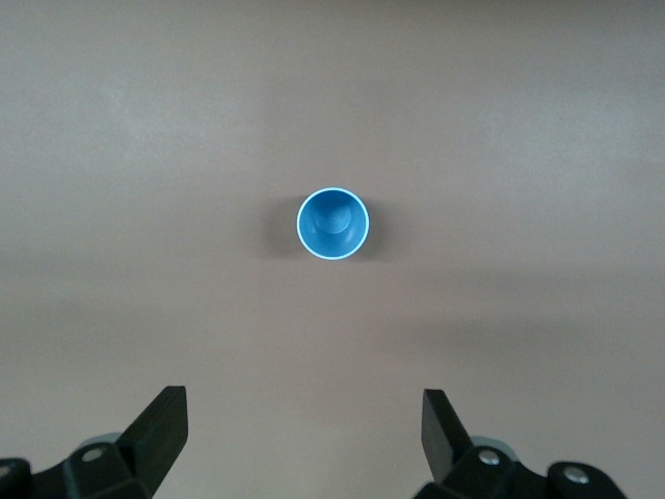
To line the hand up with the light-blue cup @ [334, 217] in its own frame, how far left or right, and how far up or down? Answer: Right 13 millimetres, up 61 millimetres
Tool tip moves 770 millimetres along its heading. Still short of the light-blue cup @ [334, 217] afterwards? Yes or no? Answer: No
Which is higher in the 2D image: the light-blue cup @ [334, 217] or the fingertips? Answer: The light-blue cup @ [334, 217]
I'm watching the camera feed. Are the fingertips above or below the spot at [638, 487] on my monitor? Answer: Above
